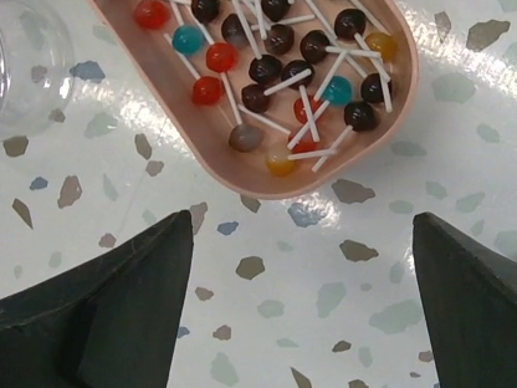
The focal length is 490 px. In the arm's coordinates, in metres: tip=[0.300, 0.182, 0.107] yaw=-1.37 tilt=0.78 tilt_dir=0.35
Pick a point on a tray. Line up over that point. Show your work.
Tray: pixel (205, 126)
Going straight down, the gripper lands at: (332, 179)
Gap right in the image ≈ -0.057 m
Gap up in the image ≈ 0.028 m
Image right, in the arm's axes = (cos(yaw), sin(yaw)) = (cos(-1.37), sin(-1.37)) = (0.199, -0.980)
Image up, in the arm's axes = (-sin(yaw), cos(yaw)) = (0.980, 0.199)
Move = gap right × image right + gap up × image up = -0.057 × (0.199, -0.980) + 0.028 × (0.980, 0.199) = (0.016, 0.061) m
Goal = tip + move = (0.300, 0.182) + (0.016, 0.061) = (0.316, 0.243) m
Length of the move = √(0.016² + 0.061²) = 0.063 m
Already lined up (within 0.02 m)? 0.063 ≥ 0.02, so no
